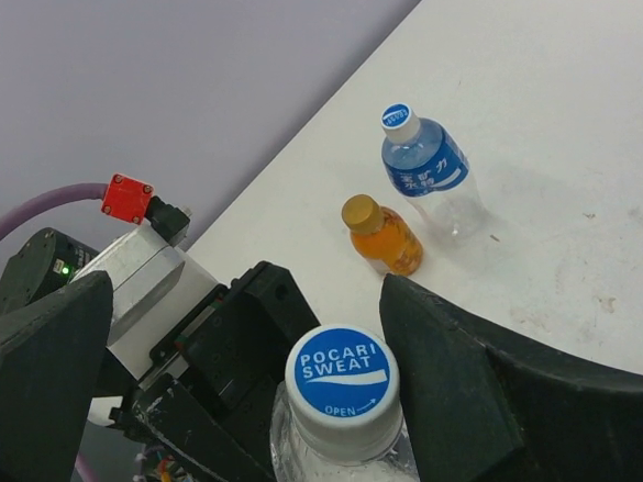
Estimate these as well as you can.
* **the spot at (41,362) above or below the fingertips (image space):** below
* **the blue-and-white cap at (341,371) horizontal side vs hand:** right
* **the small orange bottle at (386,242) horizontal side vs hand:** right
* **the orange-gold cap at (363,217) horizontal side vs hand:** right
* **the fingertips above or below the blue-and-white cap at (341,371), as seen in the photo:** above
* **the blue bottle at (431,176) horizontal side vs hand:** right
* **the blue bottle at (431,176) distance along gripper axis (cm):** 24.7
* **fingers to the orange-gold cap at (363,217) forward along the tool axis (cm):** 24.9
